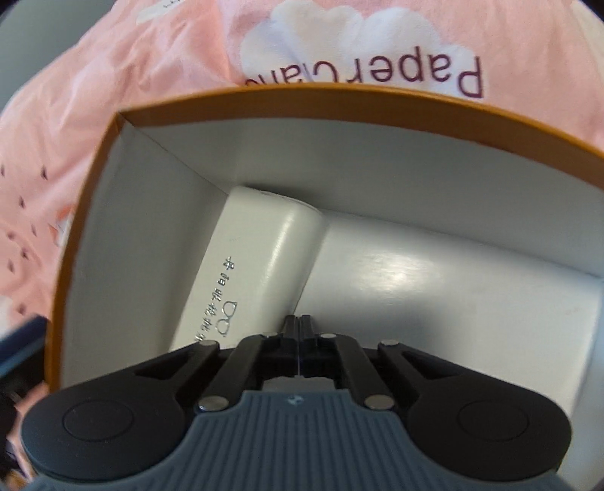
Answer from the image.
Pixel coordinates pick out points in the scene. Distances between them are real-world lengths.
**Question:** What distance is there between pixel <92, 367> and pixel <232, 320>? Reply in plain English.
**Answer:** The distance separating pixel <92, 367> and pixel <232, 320> is roughly 87 millimeters.

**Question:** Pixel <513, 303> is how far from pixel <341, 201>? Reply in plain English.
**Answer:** Going straight from pixel <341, 201> to pixel <513, 303> covers 124 millimeters.

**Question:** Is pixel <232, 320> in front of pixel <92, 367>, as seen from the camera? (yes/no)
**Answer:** no

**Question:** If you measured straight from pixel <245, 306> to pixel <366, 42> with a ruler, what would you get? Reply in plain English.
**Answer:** The distance of pixel <245, 306> from pixel <366, 42> is about 172 millimeters.

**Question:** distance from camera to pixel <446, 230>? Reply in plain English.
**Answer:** The camera depth at pixel <446, 230> is 146 millimeters.

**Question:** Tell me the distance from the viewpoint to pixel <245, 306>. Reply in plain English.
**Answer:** The distance between the lens and pixel <245, 306> is 158 millimeters.

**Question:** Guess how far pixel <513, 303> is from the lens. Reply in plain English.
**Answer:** The distance from the camera to pixel <513, 303> is 133 millimeters.

